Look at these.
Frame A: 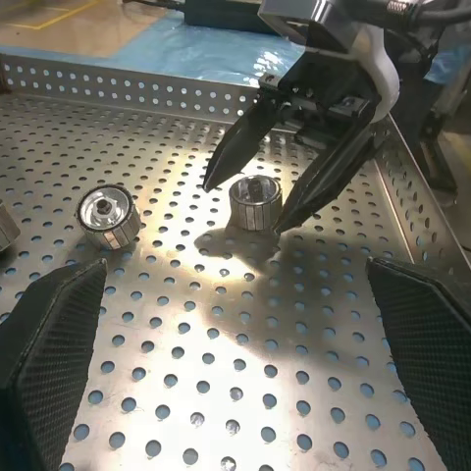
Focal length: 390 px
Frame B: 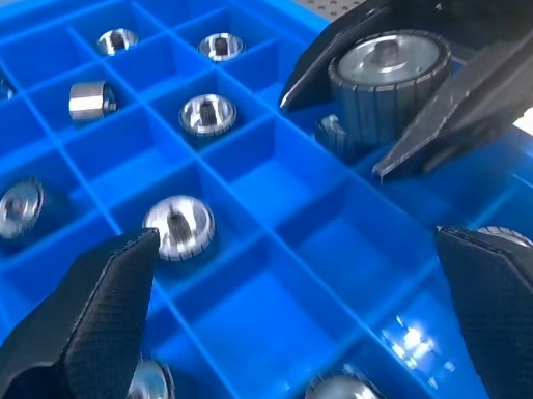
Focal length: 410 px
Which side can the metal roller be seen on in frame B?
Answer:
right
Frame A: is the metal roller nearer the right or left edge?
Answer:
left
